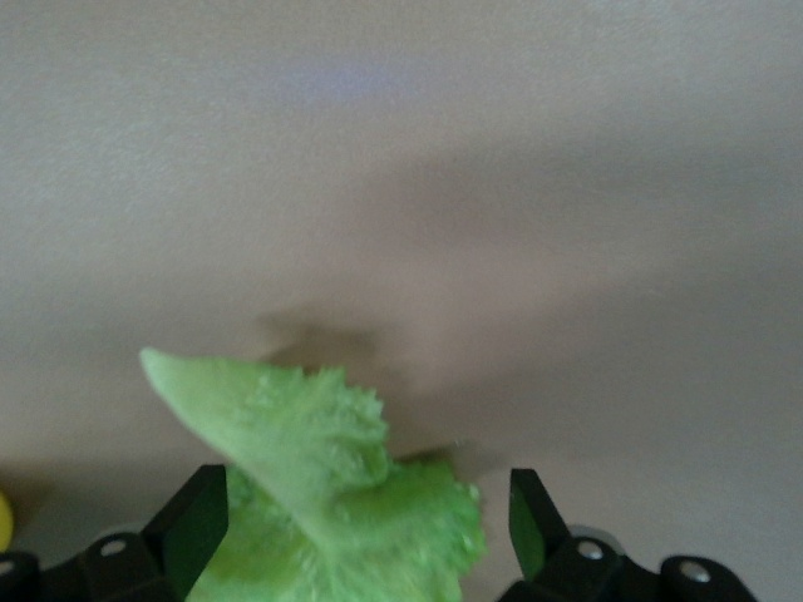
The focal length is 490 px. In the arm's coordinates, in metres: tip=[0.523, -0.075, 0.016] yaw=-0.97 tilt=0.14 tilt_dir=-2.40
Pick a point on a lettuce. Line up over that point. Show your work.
Lettuce: at (335, 523)
Spot straight below the gripper: (372, 479)
Gap right in the image ≈ -0.011 m
Gap up in the image ≈ -0.008 m
Image right, in the arm's axes = (cos(yaw), sin(yaw)) = (cos(-0.97), sin(-0.97)) = (0.565, -0.825)
Image up, in the arm's axes = (-sin(yaw), cos(yaw)) = (0.825, 0.565)
Move = gap right × image right + gap up × image up = -0.011 × (0.565, -0.825) + (-0.008) × (0.825, 0.565) = (-0.013, 0.005) m
Goal = tip + move = (0.523, -0.075) + (-0.013, 0.005) = (0.510, -0.070) m
Distance to move = √((-0.013)² + 0.005²) = 0.014 m
Lined up already (within 0.02 m)? 0.014 < 0.02, so yes
